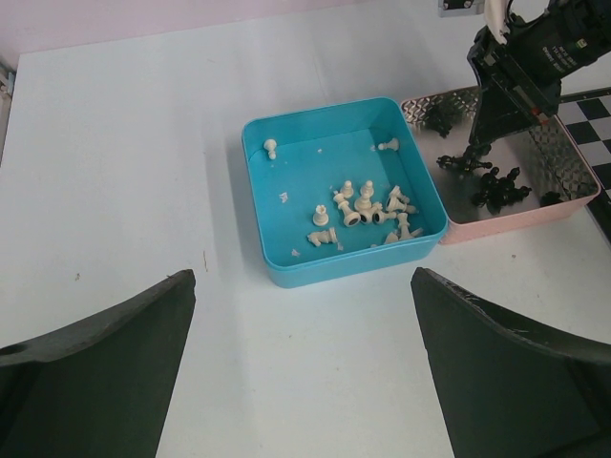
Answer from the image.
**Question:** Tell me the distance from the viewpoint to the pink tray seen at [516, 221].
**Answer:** Roughly 39.1 cm.

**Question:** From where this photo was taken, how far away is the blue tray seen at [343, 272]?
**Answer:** Roughly 38.3 cm.

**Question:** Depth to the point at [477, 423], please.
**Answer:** Roughly 9.5 cm.

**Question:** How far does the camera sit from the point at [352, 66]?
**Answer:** Roughly 53.1 cm.

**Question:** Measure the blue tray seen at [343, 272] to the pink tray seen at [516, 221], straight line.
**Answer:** Roughly 19.1 cm.

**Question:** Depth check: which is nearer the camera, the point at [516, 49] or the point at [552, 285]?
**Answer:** The point at [516, 49].

